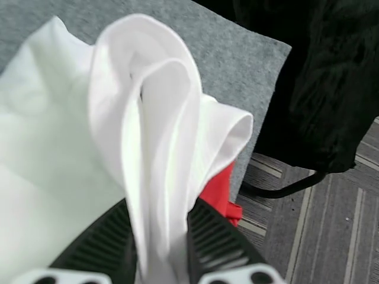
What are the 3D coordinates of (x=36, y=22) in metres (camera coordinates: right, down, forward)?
(-0.133, -0.105, 0.241)

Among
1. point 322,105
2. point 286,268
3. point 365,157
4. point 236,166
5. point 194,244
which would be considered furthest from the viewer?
point 365,157

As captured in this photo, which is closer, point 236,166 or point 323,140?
point 236,166

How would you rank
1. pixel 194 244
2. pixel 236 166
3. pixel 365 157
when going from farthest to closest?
pixel 365 157, pixel 236 166, pixel 194 244

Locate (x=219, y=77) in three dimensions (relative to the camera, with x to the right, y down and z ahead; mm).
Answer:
(35, -64, 275)

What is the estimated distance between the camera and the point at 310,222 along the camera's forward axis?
1011 millimetres

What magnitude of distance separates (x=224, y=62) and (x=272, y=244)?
2.783ft

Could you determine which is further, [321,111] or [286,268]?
[286,268]

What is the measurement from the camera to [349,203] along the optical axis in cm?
107.2

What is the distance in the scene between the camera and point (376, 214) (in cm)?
109.1

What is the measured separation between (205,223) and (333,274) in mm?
1133

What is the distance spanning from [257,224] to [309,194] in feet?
0.824

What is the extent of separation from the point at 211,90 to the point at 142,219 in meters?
0.188

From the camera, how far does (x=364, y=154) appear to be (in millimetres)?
1137

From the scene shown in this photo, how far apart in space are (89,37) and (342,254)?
3.766 feet

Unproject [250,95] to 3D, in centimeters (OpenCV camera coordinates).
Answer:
(6.6, -4.5, 27.8)

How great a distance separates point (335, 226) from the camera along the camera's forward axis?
3.389 feet

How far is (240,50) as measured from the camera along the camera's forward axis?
0.289 meters

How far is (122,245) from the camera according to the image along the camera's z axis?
90 mm

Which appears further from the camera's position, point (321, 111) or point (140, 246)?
point (321, 111)

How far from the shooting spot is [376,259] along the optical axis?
1.043 metres

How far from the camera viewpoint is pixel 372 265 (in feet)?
3.388

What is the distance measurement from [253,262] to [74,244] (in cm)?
5.5
